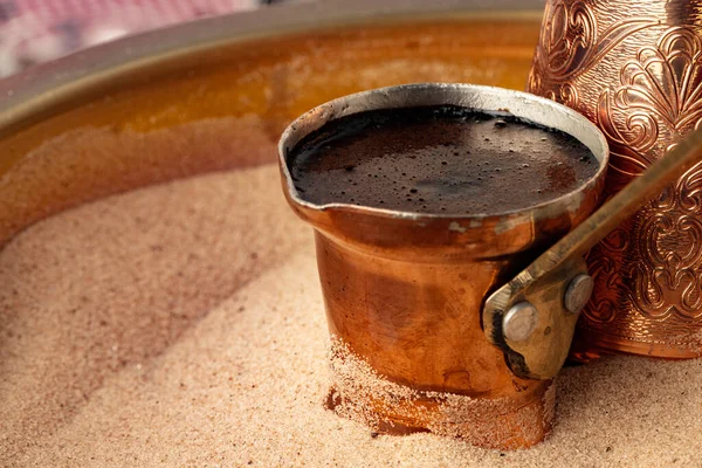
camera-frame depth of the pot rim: 29.1 centimetres
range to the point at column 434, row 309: 25.2 centimetres
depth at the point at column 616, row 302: 27.9 centimetres
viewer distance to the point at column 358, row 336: 26.6 centimetres
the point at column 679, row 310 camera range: 27.6 centimetres
